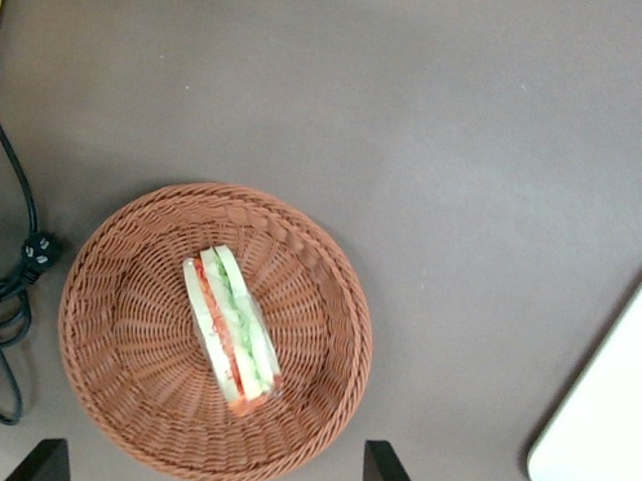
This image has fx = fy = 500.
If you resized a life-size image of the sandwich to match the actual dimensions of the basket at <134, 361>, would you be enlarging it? yes
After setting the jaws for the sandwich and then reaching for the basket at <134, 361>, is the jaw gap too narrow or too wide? too narrow
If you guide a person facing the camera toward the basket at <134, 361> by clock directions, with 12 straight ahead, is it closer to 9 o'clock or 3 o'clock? 3 o'clock
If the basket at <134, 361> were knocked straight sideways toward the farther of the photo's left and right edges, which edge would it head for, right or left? right
